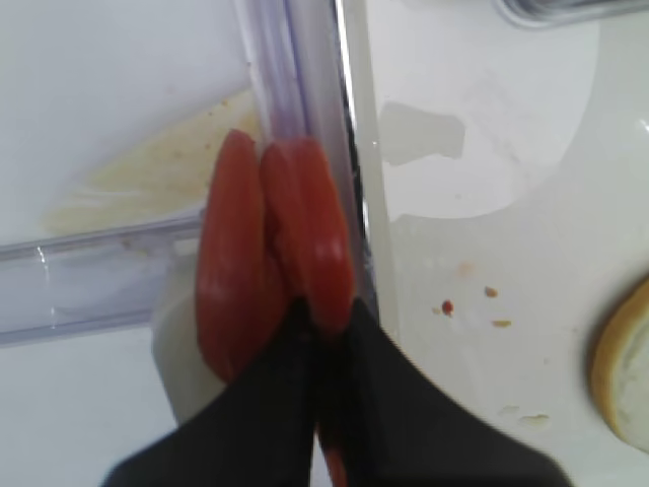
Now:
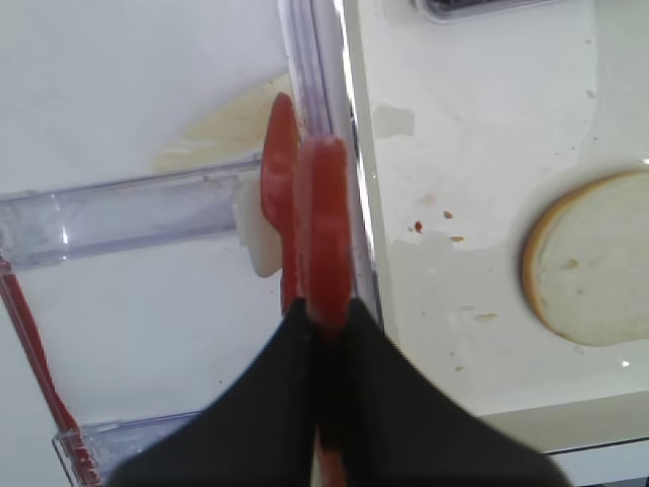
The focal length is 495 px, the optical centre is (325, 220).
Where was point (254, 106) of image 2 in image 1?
[197, 138]
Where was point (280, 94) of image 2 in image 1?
[233, 132]
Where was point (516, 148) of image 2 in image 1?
[600, 200]
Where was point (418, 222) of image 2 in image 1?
[447, 302]
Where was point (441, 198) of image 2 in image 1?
[483, 269]
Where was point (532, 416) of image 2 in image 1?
out of view
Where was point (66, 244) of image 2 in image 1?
out of view
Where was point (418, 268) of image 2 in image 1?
[444, 361]
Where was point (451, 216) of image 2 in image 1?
[495, 294]
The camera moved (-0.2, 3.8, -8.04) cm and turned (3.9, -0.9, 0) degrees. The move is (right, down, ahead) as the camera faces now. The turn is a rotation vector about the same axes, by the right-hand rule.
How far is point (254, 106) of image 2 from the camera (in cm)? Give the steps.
Same point in image 1: (197, 138)
Lens distortion: small
With the camera's turn undone = (197, 138) rotated by (-3.9, 0.9, 0) degrees = (206, 173)
Shift in y = 173 - 106 = 67 px
Pixels from centre = 173 - 220 = -47 px
Depth = (focal length × move down - pixels from centre × move ahead) / shift = (495 × 3.8 - (-47) × (-8.04)) / 67 = (1881 - 377.88) / 67 = 1503.12 / 67 = 22.4 cm
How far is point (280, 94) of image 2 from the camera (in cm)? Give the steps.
Same point in image 1: (233, 132)
Lens distortion: small
With the camera's turn undone = (233, 132) rotated by (-3.9, 0.9, 0) degrees = (242, 167)
Shift in y = 167 - 94 = 73 px
Pixels from centre = 167 - 220 = -53 px
Depth = (focal length × move down - pixels from centre × move ahead) / shift = (495 × 3.8 - (-53) × (-8.04)) / 73 = (1881 - 426.12) / 73 = 1454.88 / 73 = 19.9 cm
